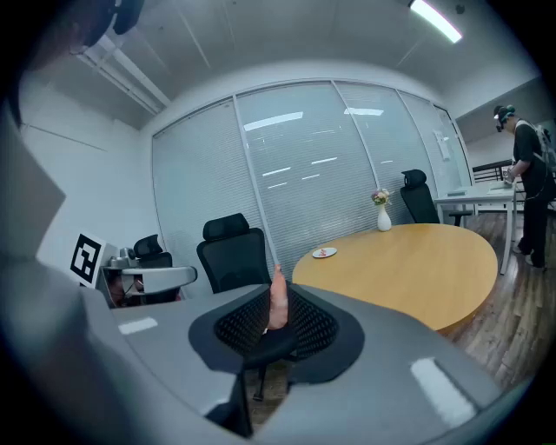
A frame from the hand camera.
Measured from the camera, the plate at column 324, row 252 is 31.1in away.
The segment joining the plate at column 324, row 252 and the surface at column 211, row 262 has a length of 31.0in.
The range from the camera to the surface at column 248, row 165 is 41.3in.
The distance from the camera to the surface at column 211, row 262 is 34.1in.
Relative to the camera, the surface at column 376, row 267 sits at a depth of 17.5in.
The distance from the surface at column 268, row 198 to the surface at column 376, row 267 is 34.4in.
